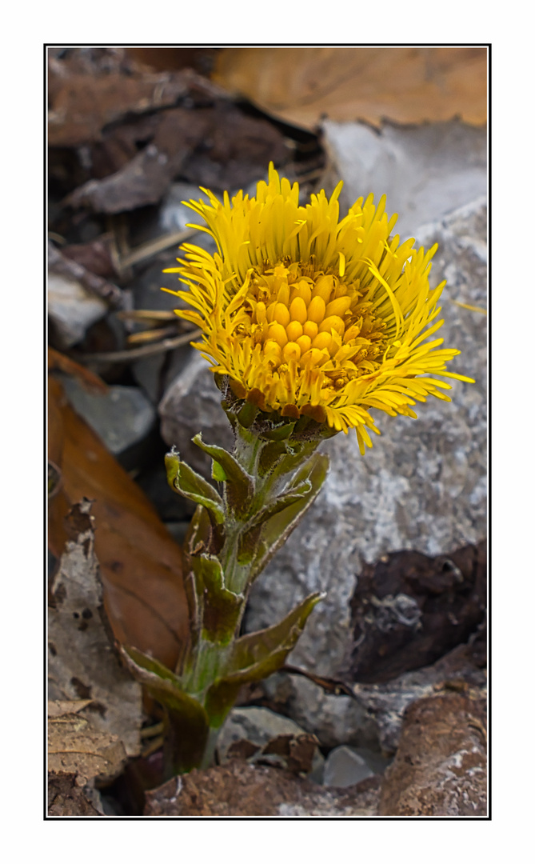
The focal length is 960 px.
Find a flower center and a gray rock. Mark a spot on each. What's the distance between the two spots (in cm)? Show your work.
Flower center: at (313, 322), depth ~ 8.1 cm
Gray rock: at (372, 488), depth ~ 11.8 cm
Gap in the image plane ~ 1.9 cm
Depth gap = 11.8 - 8.1 = 3.7 cm
Distance = sqrt(gap in the image plane**2 + depth gap**2) = sqrt(1.9**2 + 3.7**2) = 4.2 cm
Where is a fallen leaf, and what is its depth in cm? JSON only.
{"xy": [118, 537], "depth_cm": 11.6}
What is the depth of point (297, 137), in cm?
14.9
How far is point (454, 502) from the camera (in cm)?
11.9
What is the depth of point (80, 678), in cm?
10.2
